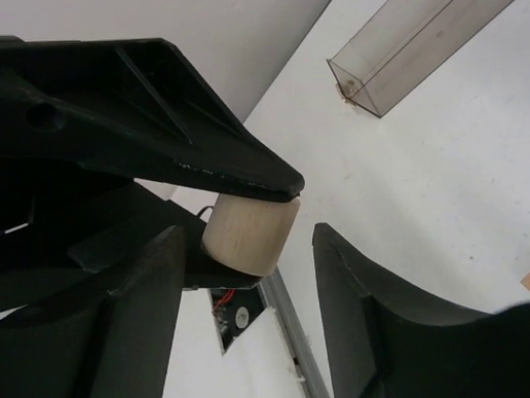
Q1. How wide does the hand have to open to take the pale round wooden cylinder, in cm?
A1. I'd say 2.8 cm.

Q2. From the camera, how far is the pale round wooden cylinder, in cm?
A2. Depth: 14.1 cm.

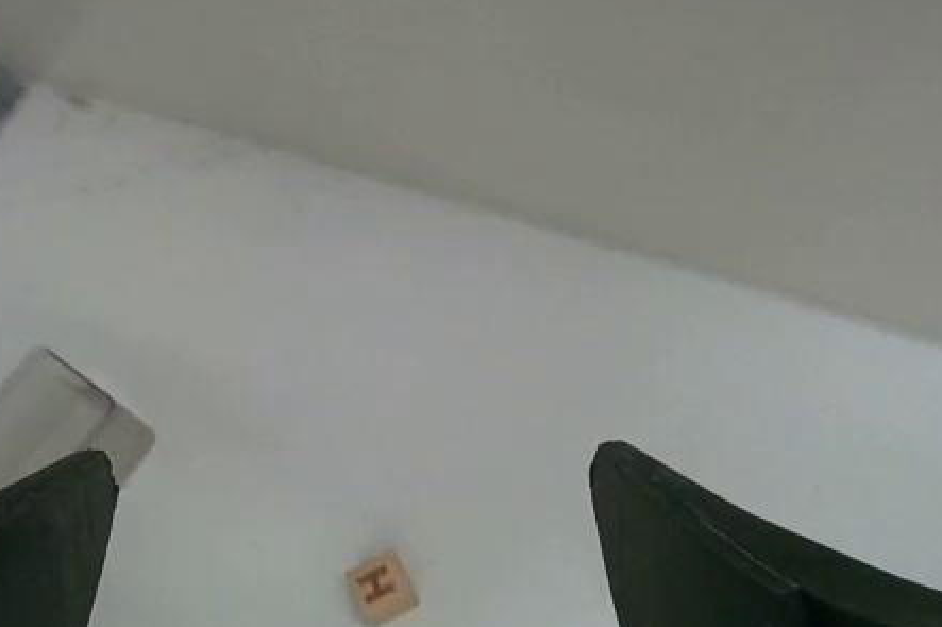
Q3. How wide does the hand have to open to take the tan cube seen at (379, 583), in cm?
A3. I'd say 3.2 cm.

Q4. From the camera, how far is the tan cube seen at (379, 583), in cm?
A4. Depth: 46.3 cm.

